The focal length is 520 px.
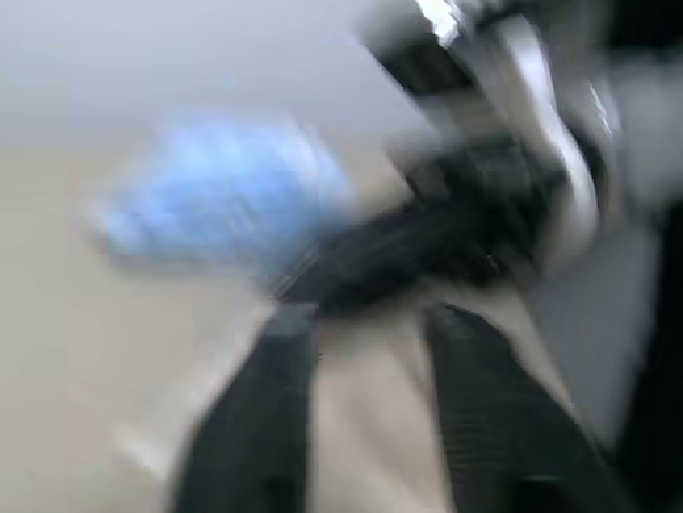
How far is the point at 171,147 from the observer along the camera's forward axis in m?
0.355

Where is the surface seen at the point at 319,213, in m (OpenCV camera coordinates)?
(-0.014, -0.027, 0.340)

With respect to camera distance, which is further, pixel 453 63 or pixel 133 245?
pixel 133 245

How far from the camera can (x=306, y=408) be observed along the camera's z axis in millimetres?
71

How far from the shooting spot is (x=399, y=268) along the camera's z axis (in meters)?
0.182

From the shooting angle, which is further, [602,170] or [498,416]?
[602,170]

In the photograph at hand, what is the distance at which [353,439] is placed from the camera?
0.597ft

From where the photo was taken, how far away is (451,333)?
88 mm

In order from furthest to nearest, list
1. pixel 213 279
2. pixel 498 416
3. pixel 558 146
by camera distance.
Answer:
pixel 213 279 → pixel 558 146 → pixel 498 416

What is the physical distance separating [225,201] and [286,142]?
66mm

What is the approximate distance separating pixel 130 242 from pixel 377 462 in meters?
0.227

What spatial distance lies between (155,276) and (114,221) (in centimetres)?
5.3

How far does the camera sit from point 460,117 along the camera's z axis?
0.616 feet

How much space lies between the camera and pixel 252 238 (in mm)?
330

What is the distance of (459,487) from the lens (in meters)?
0.075

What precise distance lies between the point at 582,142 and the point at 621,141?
3.6 cm

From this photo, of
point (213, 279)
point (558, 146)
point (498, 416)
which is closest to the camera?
point (498, 416)

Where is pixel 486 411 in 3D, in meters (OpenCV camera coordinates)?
(0.019, 0.020, 0.068)

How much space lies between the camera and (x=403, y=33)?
183 millimetres

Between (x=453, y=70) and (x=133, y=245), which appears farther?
(x=133, y=245)

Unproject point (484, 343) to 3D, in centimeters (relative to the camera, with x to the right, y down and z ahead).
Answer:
(2.3, 1.4, 8.3)

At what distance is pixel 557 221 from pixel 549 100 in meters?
0.041
